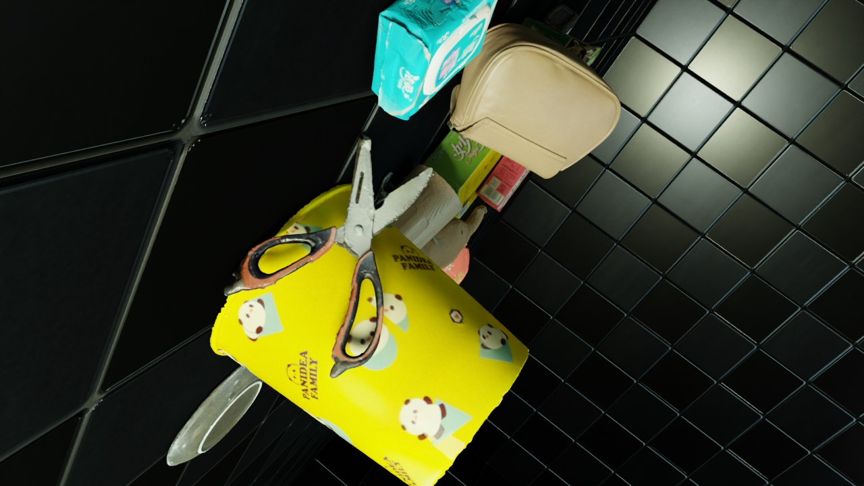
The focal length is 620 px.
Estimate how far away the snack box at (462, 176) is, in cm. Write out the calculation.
Edge pixels: (498, 153), (457, 217)
True size ≈ 11.8 cm
Size in the image = √((498 − 457)² + (217 − 153)²) = 76 px
Depth = focal length × true size ÷ size in the image = 620 × 11.8 ÷ 76 = 96.3 cm
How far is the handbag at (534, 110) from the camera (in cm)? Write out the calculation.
Edge pixels: (467, 64), (602, 143)
True size ≈ 19.0 cm
Size in the image = √((602 − 467)² + (143 − 64)²) = 156 px
Depth = focal length × true size ÷ size in the image = 620 × 19.0 ÷ 156 = 75.5 cm
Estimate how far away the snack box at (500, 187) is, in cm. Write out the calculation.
Edge pixels: (517, 162), (486, 204)
True size ≈ 8.5 cm
Size in the image = √((517 − 486)² + (204 − 162)²) = 52 px
Depth = focal length × true size ÷ size in the image = 620 × 8.5 ÷ 52 = 101.3 cm
